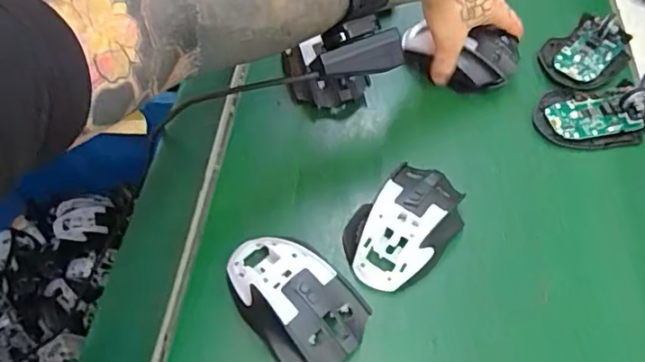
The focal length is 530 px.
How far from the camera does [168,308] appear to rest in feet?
1.298

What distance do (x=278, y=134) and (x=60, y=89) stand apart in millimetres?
273

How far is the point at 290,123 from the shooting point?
0.512m

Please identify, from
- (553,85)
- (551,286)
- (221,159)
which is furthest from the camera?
(553,85)

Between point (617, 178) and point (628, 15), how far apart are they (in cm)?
24.4

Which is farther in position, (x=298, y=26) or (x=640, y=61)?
(x=640, y=61)

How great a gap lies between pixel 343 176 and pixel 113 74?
0.273 meters

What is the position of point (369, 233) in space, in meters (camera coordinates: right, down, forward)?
(0.037, 0.041, 0.417)

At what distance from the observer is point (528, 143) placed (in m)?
0.507

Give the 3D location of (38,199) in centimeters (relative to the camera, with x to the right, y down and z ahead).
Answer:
(-52.4, 3.4, 98.3)

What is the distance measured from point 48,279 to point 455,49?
72.1 cm

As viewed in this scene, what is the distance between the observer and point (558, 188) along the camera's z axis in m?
0.476

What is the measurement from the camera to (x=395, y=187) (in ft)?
1.414

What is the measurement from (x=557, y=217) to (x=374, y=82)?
208 millimetres

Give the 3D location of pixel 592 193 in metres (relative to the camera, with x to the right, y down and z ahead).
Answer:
(0.239, 0.011, 0.473)

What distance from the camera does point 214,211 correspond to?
1.558 ft

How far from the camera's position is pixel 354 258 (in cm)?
41.8

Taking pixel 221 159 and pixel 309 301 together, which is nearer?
pixel 309 301

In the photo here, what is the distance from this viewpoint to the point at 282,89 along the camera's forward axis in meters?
0.511

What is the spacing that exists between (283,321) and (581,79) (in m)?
0.393

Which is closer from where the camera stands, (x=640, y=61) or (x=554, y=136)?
(x=554, y=136)

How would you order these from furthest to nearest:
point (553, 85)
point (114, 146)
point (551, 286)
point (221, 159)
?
point (114, 146) → point (553, 85) → point (221, 159) → point (551, 286)

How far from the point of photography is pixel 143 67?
0.287 meters
